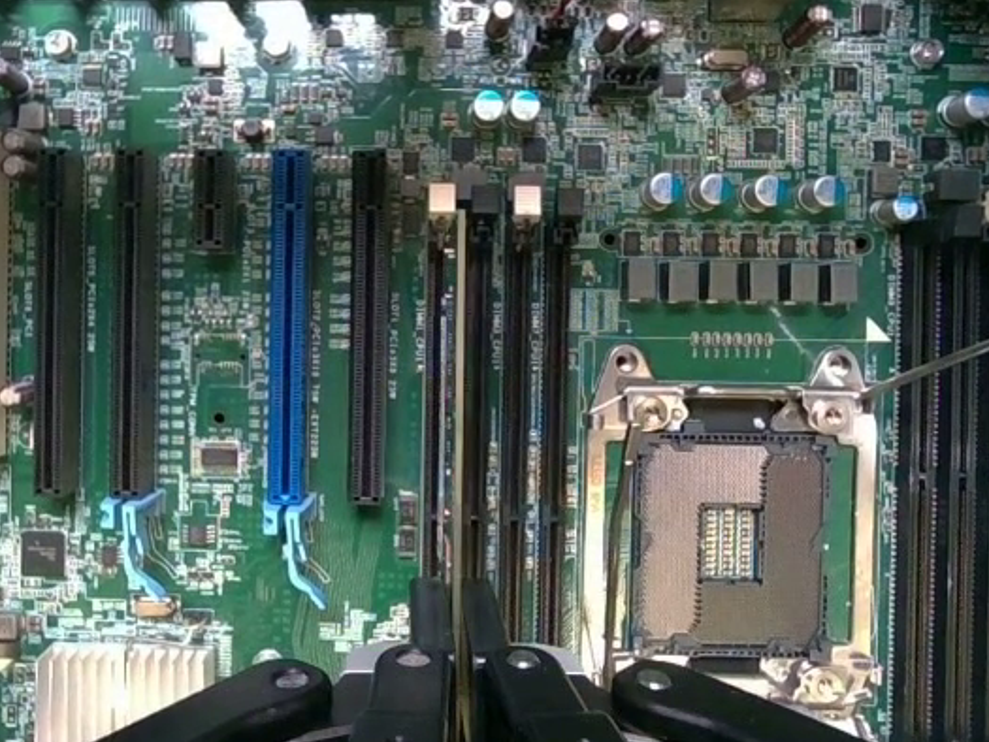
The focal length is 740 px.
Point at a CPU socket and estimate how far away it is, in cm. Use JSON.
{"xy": [729, 535], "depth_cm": 19.4}
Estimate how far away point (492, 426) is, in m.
0.195
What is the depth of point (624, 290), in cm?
19.4
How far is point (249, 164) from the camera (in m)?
0.197
